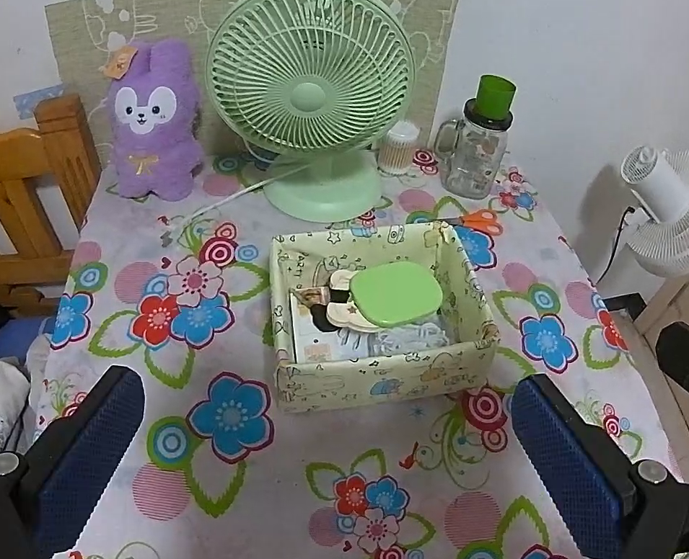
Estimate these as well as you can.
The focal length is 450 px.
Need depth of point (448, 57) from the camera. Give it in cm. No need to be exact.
61 centimetres
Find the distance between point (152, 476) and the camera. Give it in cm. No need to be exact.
36 centimetres
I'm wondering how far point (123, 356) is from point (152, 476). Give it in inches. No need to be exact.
6 inches
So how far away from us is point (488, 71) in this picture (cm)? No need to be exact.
64 centimetres
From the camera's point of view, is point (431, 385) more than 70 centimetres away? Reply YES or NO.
NO
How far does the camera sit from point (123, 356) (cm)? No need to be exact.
44 centimetres
